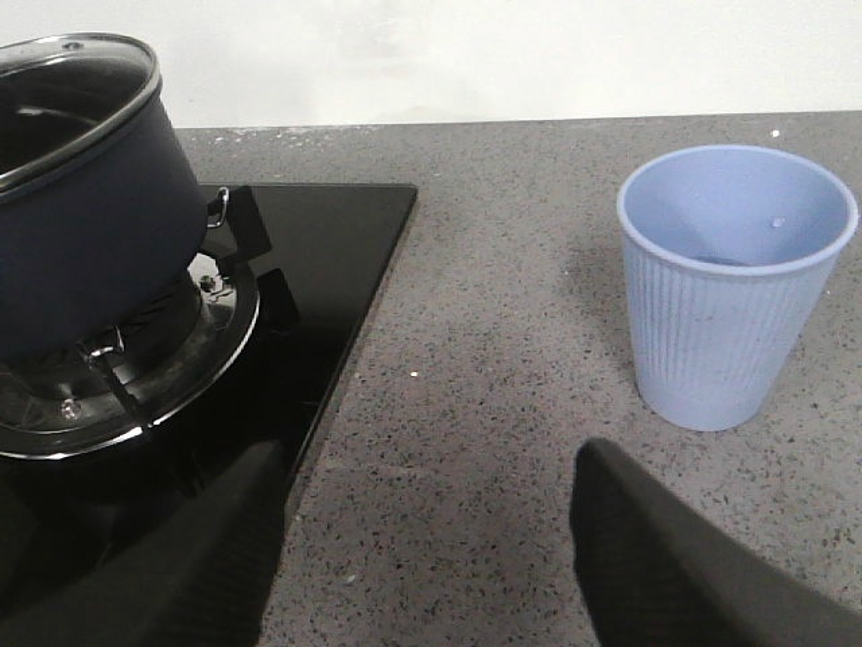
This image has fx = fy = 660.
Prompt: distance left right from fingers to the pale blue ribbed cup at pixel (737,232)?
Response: right: 132 millimeters

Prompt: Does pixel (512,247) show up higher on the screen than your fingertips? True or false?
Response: true

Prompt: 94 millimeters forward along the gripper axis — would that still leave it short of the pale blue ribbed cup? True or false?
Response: true

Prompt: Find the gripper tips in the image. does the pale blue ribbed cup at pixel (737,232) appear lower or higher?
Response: higher

